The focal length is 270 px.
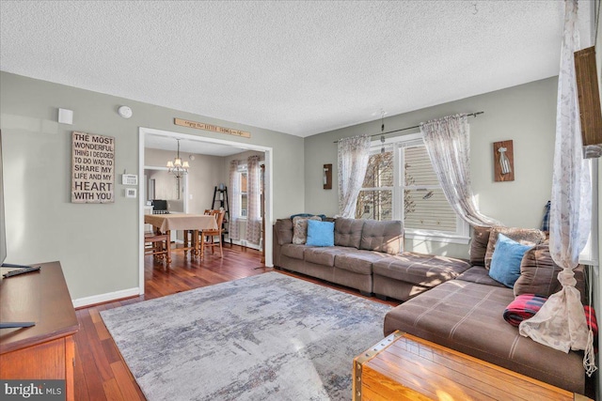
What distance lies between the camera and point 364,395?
4.32ft

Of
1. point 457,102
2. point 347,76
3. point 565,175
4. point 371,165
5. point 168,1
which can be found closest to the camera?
point 565,175

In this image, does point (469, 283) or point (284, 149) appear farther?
point (284, 149)

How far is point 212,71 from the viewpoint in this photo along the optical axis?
2744 millimetres

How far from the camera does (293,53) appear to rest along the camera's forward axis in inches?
94.7

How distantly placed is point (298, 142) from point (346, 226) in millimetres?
2082

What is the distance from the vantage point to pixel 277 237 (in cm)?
471

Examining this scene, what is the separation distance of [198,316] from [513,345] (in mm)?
2576

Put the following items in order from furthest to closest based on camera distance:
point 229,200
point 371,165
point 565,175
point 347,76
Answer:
1. point 229,200
2. point 371,165
3. point 347,76
4. point 565,175

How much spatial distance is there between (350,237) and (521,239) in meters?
2.15

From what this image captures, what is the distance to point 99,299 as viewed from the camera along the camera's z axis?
323cm

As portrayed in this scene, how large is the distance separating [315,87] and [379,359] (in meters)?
2.75

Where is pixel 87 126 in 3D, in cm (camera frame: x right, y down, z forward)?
(-248, -86, 316)

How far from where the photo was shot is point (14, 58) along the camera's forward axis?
8.07 feet

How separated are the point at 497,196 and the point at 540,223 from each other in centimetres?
48

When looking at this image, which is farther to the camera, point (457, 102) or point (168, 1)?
point (457, 102)

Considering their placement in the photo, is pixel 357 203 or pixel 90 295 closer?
pixel 90 295

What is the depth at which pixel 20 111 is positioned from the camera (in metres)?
2.79

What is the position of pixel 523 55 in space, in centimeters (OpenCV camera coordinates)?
(199, -129, 244)

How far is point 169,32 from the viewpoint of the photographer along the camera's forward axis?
2.10 meters

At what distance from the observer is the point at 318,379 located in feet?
5.91

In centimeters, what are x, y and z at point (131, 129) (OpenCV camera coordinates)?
(-216, -91, 347)

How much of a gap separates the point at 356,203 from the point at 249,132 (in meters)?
2.19
